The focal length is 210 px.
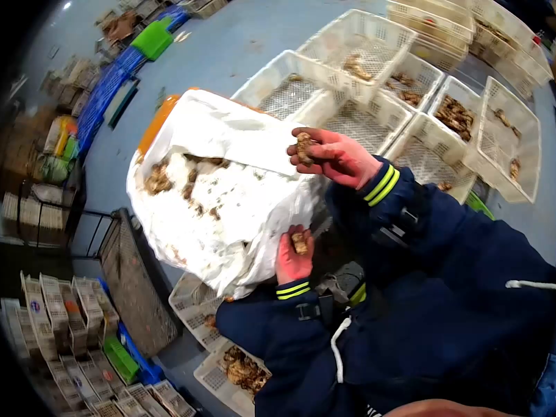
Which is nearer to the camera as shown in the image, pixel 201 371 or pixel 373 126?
pixel 201 371

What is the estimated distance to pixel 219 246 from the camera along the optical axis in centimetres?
51.9

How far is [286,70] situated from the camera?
98.5 centimetres

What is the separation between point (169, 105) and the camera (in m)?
0.636

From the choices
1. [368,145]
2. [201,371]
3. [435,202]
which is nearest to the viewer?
[435,202]

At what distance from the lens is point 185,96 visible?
63.5 cm

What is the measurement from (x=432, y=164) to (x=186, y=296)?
1.343 meters

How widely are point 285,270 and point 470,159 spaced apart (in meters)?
0.767

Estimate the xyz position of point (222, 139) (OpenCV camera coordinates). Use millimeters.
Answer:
(-164, -199, 586)

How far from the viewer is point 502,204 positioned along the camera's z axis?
608 millimetres

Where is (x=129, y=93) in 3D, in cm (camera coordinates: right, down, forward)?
(-155.7, -114.1, 154.3)

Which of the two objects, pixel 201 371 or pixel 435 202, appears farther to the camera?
pixel 201 371

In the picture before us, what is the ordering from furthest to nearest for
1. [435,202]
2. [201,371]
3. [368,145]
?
1. [368,145]
2. [201,371]
3. [435,202]

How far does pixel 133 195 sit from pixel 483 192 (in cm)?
147.0

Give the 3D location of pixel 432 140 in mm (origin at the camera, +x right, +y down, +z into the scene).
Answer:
(679, -311, 733)

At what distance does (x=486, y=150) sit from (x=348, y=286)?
2.797 feet

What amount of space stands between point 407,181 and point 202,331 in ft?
3.375

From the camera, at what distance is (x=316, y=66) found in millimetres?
704

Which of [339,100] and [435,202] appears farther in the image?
[339,100]

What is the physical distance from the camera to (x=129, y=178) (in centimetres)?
62.7

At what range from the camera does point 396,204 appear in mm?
291

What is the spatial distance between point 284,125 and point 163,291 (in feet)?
3.189

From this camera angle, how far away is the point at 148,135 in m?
0.645
